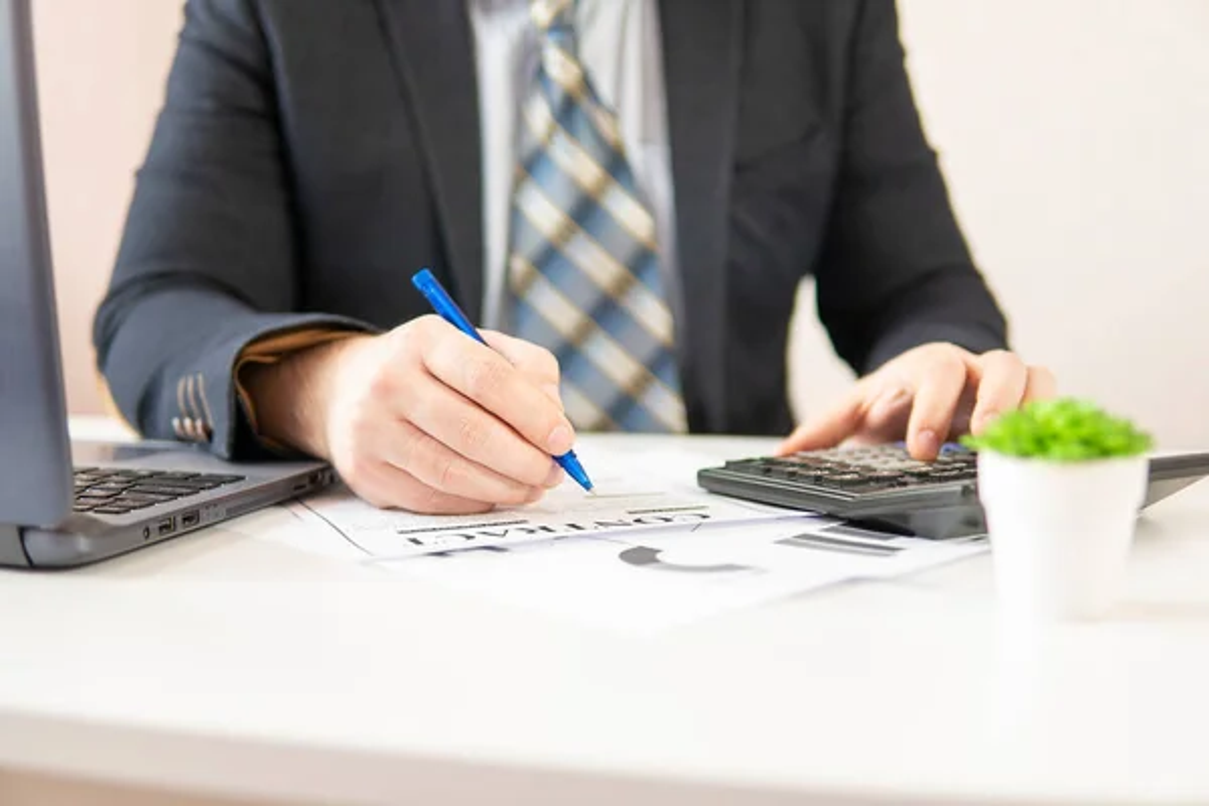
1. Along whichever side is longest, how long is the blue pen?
0.135 metres
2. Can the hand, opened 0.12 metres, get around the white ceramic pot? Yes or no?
yes
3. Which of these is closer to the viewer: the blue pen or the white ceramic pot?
the white ceramic pot
